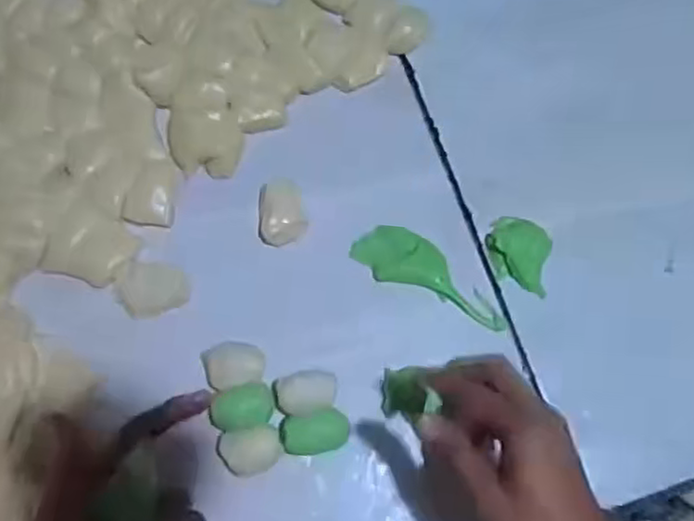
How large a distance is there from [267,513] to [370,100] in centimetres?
32.2

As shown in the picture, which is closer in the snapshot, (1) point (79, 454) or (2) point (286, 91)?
(1) point (79, 454)

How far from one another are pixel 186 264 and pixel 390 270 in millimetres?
153

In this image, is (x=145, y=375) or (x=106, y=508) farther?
(x=145, y=375)

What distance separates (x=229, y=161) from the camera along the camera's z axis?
0.533 m

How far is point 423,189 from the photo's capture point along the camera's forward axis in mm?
536

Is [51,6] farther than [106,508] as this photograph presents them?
Yes

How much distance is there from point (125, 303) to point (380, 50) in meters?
0.289

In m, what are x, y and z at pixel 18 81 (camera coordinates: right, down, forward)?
(-0.260, -0.142, 0.537)

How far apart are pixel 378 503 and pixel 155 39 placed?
1.304ft

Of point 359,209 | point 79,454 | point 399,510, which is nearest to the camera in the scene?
point 79,454

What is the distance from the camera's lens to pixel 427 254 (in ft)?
1.699

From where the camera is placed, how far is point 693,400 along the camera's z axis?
74.8 cm

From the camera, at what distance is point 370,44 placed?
570 mm

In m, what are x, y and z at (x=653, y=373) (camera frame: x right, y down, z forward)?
(0.346, 0.127, 0.788)

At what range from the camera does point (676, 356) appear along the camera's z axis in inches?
30.40

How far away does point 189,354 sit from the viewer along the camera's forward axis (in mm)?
492

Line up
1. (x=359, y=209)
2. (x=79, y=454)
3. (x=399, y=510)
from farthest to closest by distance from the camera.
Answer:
(x=359, y=209)
(x=399, y=510)
(x=79, y=454)

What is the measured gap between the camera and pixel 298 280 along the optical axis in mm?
513

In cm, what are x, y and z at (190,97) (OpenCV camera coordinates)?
(-12.4, -12.9, 54.3)

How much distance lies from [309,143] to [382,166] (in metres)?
0.060

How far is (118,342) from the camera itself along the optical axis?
49.0 cm

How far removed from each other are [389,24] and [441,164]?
13.1 cm
